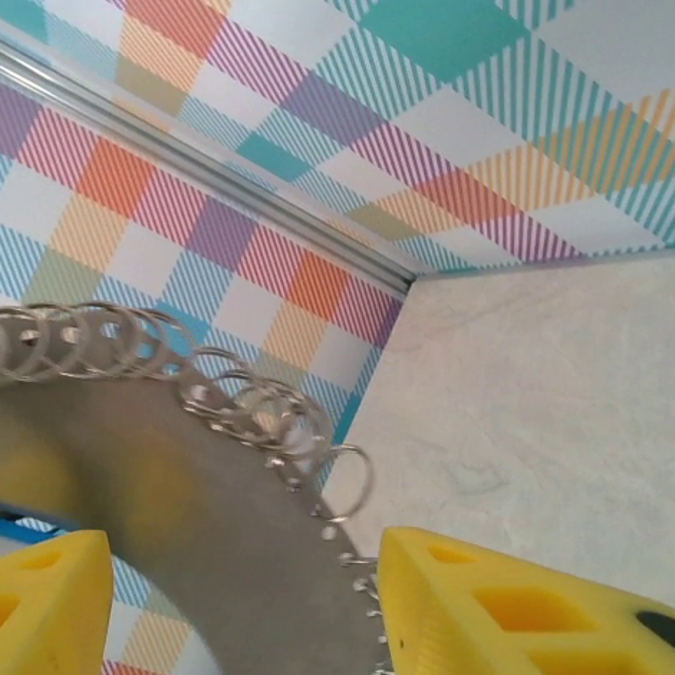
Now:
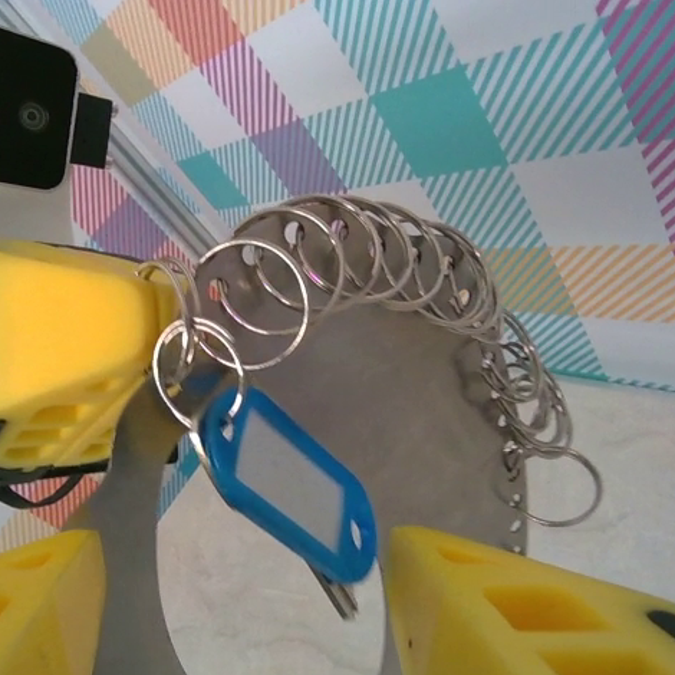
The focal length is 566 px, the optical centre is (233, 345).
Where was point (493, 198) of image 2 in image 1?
[534, 76]
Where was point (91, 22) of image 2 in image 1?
[111, 58]
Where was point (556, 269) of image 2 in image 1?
[649, 125]
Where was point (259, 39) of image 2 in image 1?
[237, 13]
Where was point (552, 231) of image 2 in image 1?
[620, 86]
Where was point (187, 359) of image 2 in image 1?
moved
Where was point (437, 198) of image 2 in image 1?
[477, 98]
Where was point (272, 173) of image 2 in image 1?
[315, 131]
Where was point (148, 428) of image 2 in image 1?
moved
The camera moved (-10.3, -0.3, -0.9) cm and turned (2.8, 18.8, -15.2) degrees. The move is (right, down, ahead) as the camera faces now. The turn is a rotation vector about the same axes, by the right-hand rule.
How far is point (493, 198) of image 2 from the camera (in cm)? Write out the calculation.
Same point in image 1: (534, 76)
Lens distortion: small
Corrected for the turn = (534, 76) rotated by (-2.8, -18.8, 15.2) degrees = (370, 192)
Shift in x = 370 - 493 = -123 px
Pixels from centre = 370 - 233 = 137 px
Depth = (focal length · move right - pixels from centre · move ahead) / shift = (566 · (-10.3) - 137 · (-0.9)) / (-123) = (-5829.8 - (-123.3)) / (-123) = -5706.5 / (-123) = 46.4 cm
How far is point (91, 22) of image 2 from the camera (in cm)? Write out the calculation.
Same point in image 1: (111, 58)
Lens distortion: small
Corrected for the turn = (111, 58) rotated by (-2.8, -18.8, 15.2) degrees = (-9, 13)
Shift in x = -9 - 91 = -100 px
Pixels from centre = -9 - 233 = -242 px
Depth = (focal length · move right - pixels from centre · move ahead) / shift = (566 · (-10.3) - (-242) · (-0.9)) / (-100) = (-5829.8 - 217.8) / (-100) = -6047.6 / (-100) = 60.5 cm
